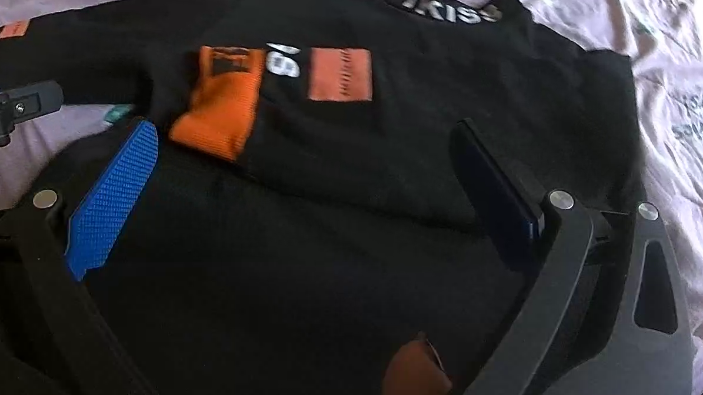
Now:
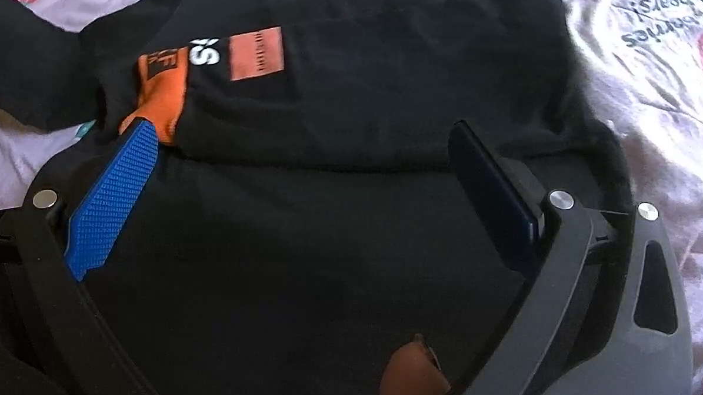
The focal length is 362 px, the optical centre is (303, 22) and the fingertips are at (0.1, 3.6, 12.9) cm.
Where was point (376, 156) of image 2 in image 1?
[458, 213]
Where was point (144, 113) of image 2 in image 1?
[203, 118]
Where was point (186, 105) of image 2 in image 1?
[257, 119]
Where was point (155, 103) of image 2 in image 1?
[216, 107]
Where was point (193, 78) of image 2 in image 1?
[268, 89]
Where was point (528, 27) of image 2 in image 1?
[603, 103]
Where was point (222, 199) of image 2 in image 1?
[285, 233]
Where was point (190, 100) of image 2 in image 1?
[261, 113]
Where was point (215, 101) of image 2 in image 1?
[289, 121]
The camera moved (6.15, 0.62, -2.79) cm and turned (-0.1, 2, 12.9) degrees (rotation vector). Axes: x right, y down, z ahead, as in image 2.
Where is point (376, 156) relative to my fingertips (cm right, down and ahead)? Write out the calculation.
In image 1: (458, 213)
Lens distortion: too large to triangulate
Estimated depth ≈ 20.4 cm
Right of the camera ≈ 4.4 cm
Down from the camera ≈ 8.0 cm
Offset = (right, down, depth) - fingertips = (4.4, 8.0, 20.4) - (0.1, 3.6, 12.9) = (4.3, 4.4, 7.5) cm
Between the fingers? no
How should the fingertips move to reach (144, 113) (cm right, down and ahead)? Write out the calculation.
In image 1: (203, 118)
Lens distortion: too large to triangulate
Estimated depth ≈ 24.5 cm
Right of the camera ≈ -11.8 cm
Down from the camera ≈ 6.8 cm
Offset = (right, down, depth) - fingertips = (-11.8, 6.8, 24.5) - (0.1, 3.6, 12.9) = (-11.9, 3.2, 11.6) cm
Between the fingers? no
